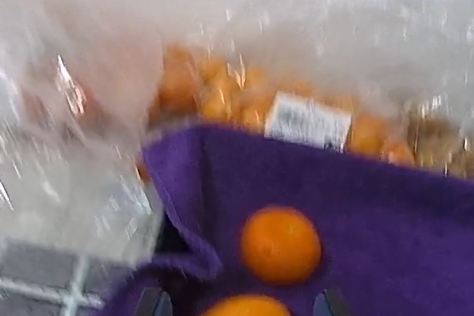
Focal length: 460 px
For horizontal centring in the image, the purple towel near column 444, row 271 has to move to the left.
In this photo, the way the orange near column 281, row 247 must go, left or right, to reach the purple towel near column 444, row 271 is right.
